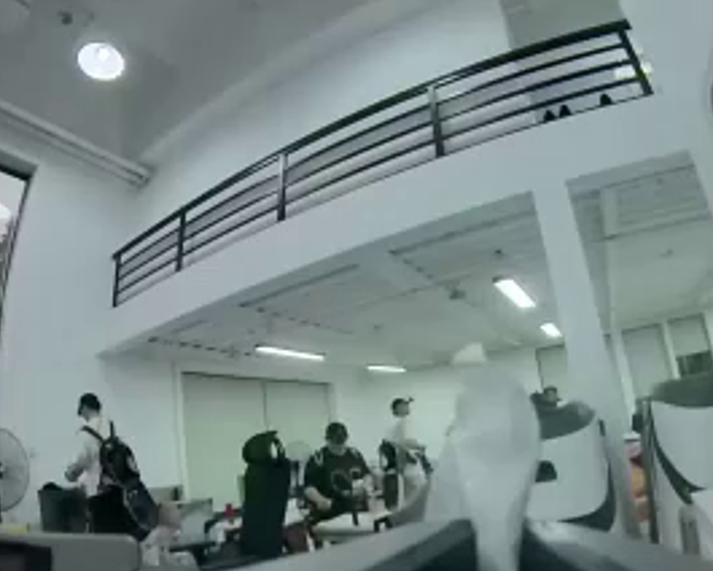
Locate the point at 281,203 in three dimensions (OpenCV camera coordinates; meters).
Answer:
(-0.658, -0.700, 3.667)

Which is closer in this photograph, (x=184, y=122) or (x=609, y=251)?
(x=609, y=251)

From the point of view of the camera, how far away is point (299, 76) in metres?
4.229

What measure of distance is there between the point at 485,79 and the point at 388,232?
4.799ft

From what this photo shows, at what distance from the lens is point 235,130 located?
454.4cm

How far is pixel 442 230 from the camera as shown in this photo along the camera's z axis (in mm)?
2758

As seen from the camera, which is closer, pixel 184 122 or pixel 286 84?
pixel 286 84

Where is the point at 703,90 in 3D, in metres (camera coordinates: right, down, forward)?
(0.976, -0.639, 0.868)

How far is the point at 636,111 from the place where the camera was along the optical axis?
1.987 metres

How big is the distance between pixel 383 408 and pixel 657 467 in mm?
4782

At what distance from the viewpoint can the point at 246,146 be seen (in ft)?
14.266

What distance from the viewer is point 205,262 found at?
389.8 centimetres

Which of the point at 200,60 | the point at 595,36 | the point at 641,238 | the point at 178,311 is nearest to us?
the point at 595,36

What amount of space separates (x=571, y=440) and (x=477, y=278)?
3.007 meters

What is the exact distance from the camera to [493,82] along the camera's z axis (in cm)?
281.8

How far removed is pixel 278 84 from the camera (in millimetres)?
4410

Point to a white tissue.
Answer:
(485, 478)

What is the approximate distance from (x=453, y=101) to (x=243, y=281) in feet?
7.222
